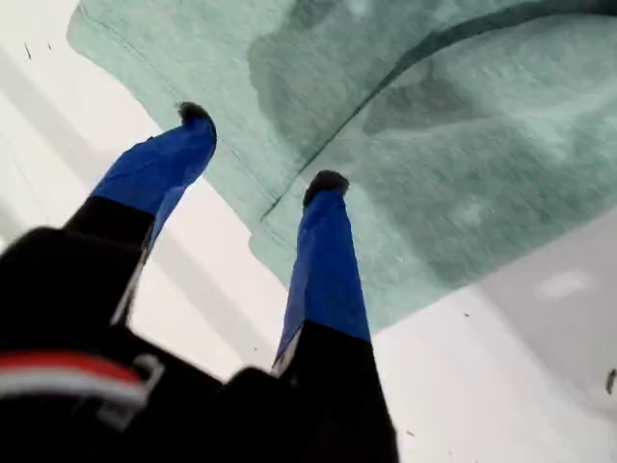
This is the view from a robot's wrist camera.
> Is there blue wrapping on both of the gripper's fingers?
Yes, both fingers have blue wrapping near their tips.
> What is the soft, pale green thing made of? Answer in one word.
Fabric
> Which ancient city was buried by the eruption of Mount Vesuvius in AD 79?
Pompeii was buried by the eruption of Mount Vesuvius in AD 79.
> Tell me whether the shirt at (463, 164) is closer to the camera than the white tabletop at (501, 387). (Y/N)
Y.
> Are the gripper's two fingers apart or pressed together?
The two fingers are apart, with a gap between them.
